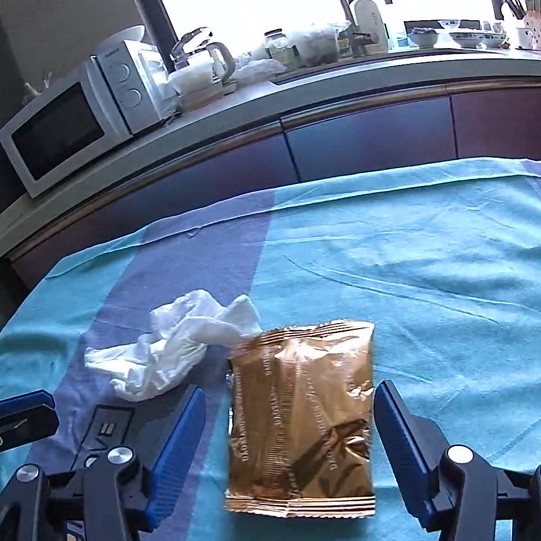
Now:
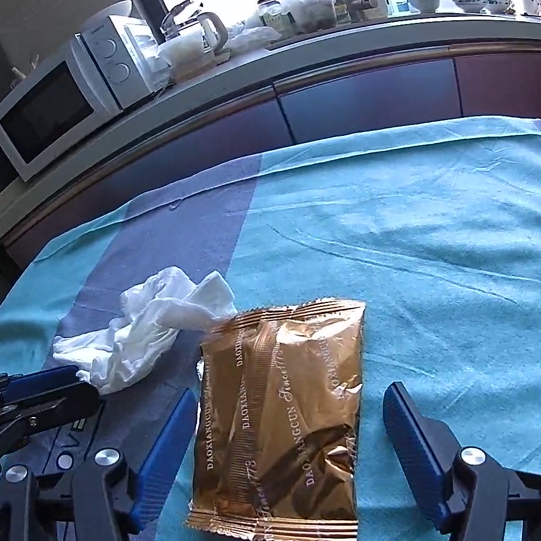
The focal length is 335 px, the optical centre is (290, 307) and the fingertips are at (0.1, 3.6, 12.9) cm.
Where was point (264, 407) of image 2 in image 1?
[293, 407]
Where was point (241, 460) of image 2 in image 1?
[275, 451]
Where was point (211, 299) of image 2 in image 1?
[239, 319]
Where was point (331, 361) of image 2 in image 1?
[348, 369]
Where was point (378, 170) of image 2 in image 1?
[381, 208]
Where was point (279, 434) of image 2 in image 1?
[306, 429]
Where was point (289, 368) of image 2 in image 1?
[313, 375]
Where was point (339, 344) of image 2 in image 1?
[354, 356]
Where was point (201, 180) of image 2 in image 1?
[217, 211]
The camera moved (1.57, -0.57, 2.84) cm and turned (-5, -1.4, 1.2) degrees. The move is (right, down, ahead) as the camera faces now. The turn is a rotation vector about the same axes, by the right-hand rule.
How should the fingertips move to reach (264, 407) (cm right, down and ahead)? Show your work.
In image 1: (293, 407)
Lens distortion: small
Corrected for the turn = (293, 407) rotated by (5, 1.4, -1.2) degrees = (303, 376)
Parallax in x = 303 - 264 = 39 px
Pixels from centre = 303 - 290 = 13 px
Depth = (focal length × move right - pixels from centre × move ahead) / parallax = (335 × 1.57 - 13 × 2.84) / 39 = (525.95 - 36.92) / 39 = 489.03 / 39 = 12.5 cm
Right of the camera ≈ -1.0 cm
Down from the camera ≈ 3.9 cm
From the fingertips = (right, down, depth) - fingertips = (-1.0, 3.9, 12.5) - (0.1, 3.6, 12.9) = (-1.1, 0.3, -0.4) cm
Between the fingers? yes
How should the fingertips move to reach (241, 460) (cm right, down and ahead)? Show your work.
In image 1: (275, 451)
Lens distortion: significant, but it mostly cancels in the depth
Corrected for the turn = (275, 451) rotated by (5, 1.4, -1.2) degrees = (286, 418)
Parallax in x = 286 - 241 = 45 px
Pixels from centre = 286 - 290 = -4 px
Depth = (focal length × move right - pixels from centre × move ahead) / parallax = (335 × 1.57 - (-4) × 2.84) / 45 = (525.95 - (-11.36)) / 45 = 537.31 / 45 = 11.9 cm
Right of the camera ≈ -1.9 cm
Down from the camera ≈ 5.9 cm
From the fingertips = (right, down, depth) - fingertips = (-1.9, 5.9, 11.9) - (0.1, 3.6, 12.9) = (-2.0, 2.3, -1.0) cm
Between the fingers? no
